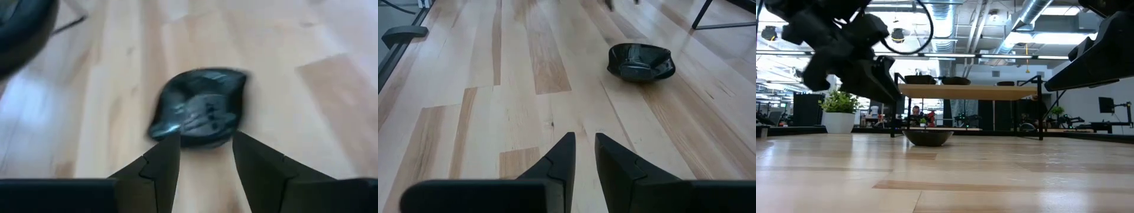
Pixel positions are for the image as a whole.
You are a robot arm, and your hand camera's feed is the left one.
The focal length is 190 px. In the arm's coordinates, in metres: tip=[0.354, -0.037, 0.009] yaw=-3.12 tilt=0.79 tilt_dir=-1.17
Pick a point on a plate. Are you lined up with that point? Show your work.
Plate: pixel (198, 106)
Spot straight below the gripper: (231, 157)
Error right in the picture: about -0.023 m
Error up in the picture: about 0.045 m
Picture right, in the arm's axes = (cos(yaw), sin(yaw)) = (cos(-3.12), sin(-3.12)) = (-1.000, -0.022)
Picture up, in the arm's axes = (-sin(yaw), cos(yaw)) = (0.022, -1.000)
Move = error right * picture right + error up * picture up = -0.023 * (-1.000, -0.022) + 0.045 * (0.022, -1.000) = (0.024, -0.044) m
Target = tip + move = (0.354, -0.037) + (0.024, -0.044) = (0.378, -0.081) m
Distance to move = sqrt(0.024^2 + (-0.044)^2) = 0.050 m
Lined up (within 0.02 m)? 0.050 >= 0.02, so no
